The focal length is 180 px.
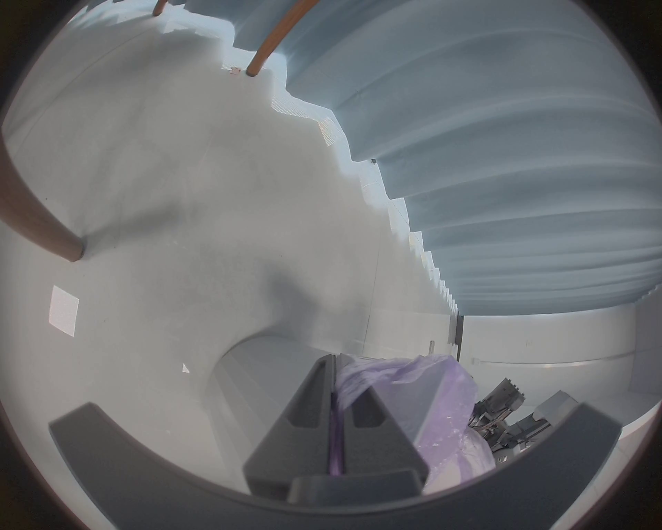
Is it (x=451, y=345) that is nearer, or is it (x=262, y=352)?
(x=262, y=352)

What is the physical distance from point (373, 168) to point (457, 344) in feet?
7.647

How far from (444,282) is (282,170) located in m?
1.244

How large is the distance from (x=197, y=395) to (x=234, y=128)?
0.396 m

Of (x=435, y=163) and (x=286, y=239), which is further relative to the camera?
(x=435, y=163)

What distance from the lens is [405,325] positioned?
24.99 inches

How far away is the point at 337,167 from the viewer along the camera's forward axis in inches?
15.52

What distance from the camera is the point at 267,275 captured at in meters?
0.263

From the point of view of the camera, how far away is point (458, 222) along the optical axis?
519mm

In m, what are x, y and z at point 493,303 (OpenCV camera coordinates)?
(1.450, 0.338, 1.233)

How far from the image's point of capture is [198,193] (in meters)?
0.192

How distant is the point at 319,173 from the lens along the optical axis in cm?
35.4

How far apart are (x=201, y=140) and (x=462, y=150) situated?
1.727 feet

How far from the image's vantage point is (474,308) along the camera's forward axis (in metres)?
1.507

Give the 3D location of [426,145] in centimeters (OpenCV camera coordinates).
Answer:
(24.3, -30.6, 36.7)

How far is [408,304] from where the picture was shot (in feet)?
2.157

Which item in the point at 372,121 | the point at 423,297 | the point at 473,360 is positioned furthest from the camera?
the point at 473,360

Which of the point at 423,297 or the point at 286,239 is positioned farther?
the point at 423,297

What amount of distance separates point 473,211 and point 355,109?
46.7cm

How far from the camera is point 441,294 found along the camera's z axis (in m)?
1.145

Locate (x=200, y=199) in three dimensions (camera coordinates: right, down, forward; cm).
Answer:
(-17.1, -8.7, 19.4)

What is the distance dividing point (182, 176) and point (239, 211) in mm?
93

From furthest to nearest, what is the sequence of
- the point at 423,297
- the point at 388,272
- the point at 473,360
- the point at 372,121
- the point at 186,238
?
the point at 473,360 > the point at 423,297 > the point at 388,272 > the point at 372,121 > the point at 186,238
